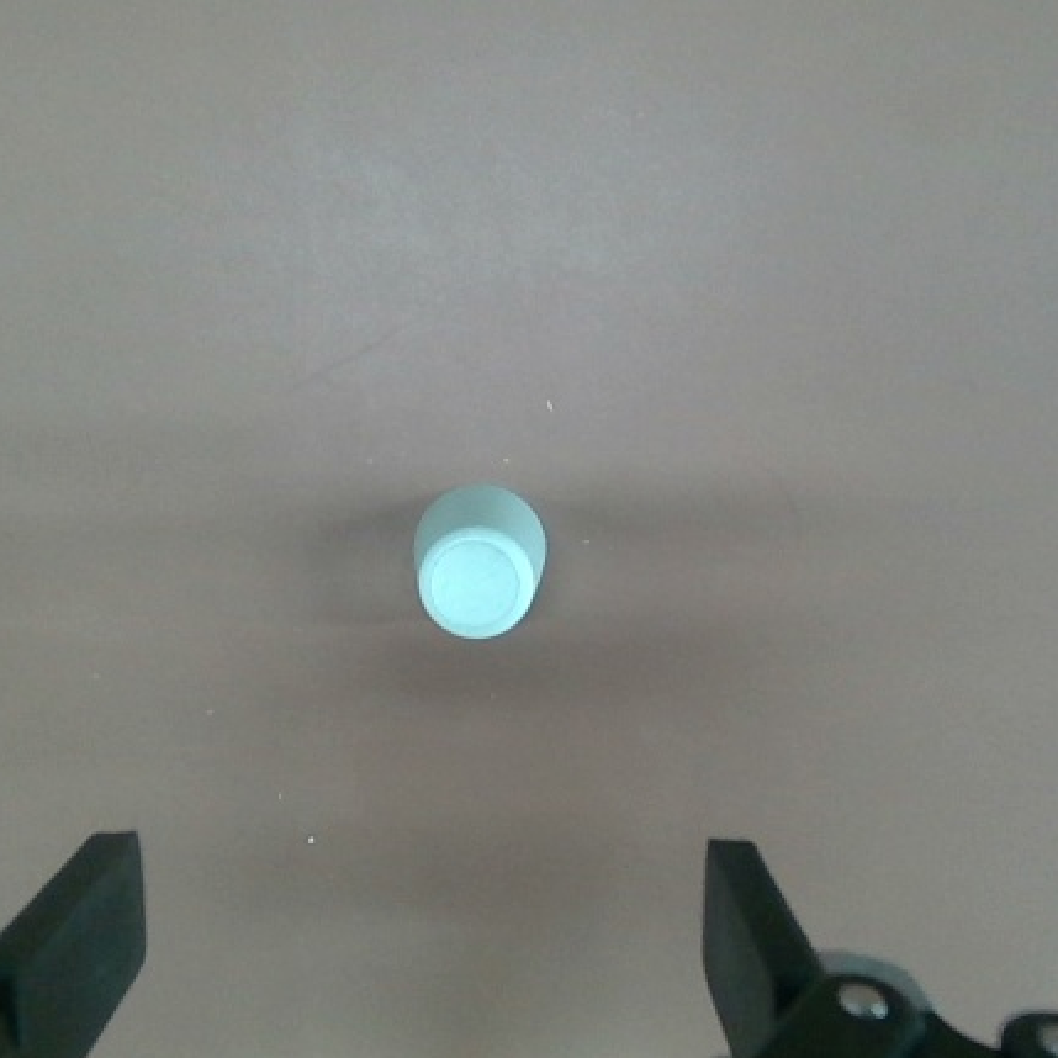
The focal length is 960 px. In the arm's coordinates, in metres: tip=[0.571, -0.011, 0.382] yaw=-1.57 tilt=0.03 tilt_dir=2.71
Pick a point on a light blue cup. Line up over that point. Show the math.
Light blue cup: at (482, 536)
Spot straight below the gripper: (476, 549)
Offset right in the image ~ 0.003 m
Offset up in the image ~ 0.006 m
Image right, in the arm's axes = (cos(yaw), sin(yaw)) = (cos(-1.57), sin(-1.57)) = (0.001, -1.000)
Image up, in the arm's axes = (-sin(yaw), cos(yaw)) = (1.000, 0.001)
Move = offset right * image right + offset up * image up = 0.003 * (0.001, -1.000) + 0.006 * (1.000, 0.001) = (0.006, -0.003) m
Goal = tip + move = (0.571, -0.011) + (0.006, -0.003) = (0.577, -0.014) m
Distance to move = sqrt(0.006**2 + (-0.003)**2) = 0.007 m
Lined up before the move (within 0.02 m)? 0.007 < 0.02, so yes
